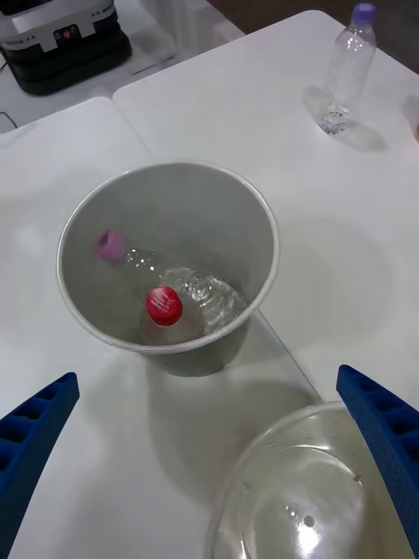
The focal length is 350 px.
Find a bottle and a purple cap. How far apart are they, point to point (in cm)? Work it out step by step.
Bottle: pixel (353, 55), depth ≈ 55.7 cm
Purple cap: pixel (109, 245), depth ≈ 39.6 cm
Difference in the image plane ≈ 48.4 cm
Depth difference = 55.7 - 39.6 = 16.1 cm
Straight-line distance = √(difference in the image plane² + depth difference²) = √(48.4² + 16.1²) = 51.0 cm
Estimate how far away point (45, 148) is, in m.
0.72
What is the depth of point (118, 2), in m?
2.48
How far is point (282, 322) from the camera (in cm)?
51.3
